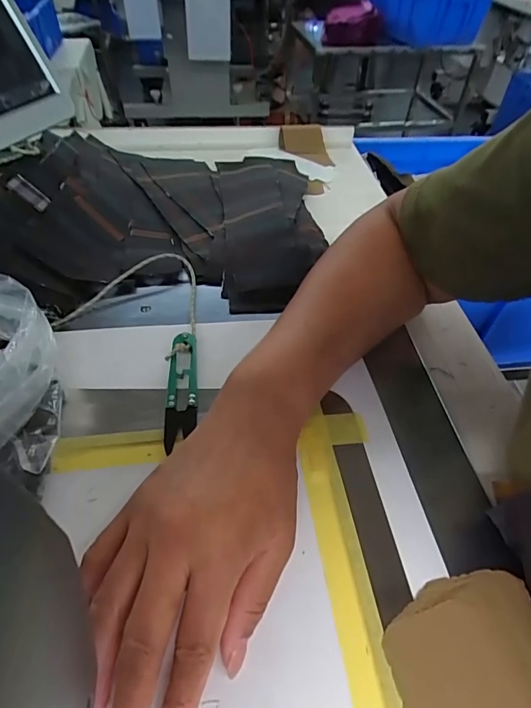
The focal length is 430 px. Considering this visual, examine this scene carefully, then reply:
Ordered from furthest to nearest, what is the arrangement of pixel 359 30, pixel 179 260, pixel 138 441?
pixel 359 30
pixel 179 260
pixel 138 441

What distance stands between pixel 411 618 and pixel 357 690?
0.04 metres

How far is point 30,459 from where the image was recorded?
26.2cm

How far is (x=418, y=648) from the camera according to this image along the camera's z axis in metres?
0.22

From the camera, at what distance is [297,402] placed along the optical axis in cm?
25.3

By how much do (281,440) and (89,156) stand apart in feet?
1.45

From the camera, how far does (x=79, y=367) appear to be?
0.33 m

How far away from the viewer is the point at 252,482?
216mm

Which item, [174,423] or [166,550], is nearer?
[166,550]

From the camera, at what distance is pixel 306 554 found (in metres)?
0.25

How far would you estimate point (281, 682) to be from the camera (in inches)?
8.31

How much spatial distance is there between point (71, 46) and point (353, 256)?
2308 millimetres

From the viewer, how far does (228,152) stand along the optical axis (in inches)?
24.79

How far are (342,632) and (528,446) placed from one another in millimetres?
140

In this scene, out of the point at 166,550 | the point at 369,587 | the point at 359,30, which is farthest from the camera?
the point at 359,30

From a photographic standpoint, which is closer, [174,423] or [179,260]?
[174,423]

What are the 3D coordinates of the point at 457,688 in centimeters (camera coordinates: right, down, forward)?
(9.2, 16.0, 20.6)

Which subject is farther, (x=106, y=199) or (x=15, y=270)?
(x=106, y=199)

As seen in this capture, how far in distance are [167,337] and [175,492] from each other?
6.68 inches

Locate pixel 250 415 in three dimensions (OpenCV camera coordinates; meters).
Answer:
(-0.008, 0.034, 0.240)

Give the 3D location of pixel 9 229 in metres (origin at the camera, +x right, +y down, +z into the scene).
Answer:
(-0.222, -0.108, 0.374)

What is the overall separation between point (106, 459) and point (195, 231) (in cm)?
27.2

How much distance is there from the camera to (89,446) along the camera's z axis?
28.6 centimetres
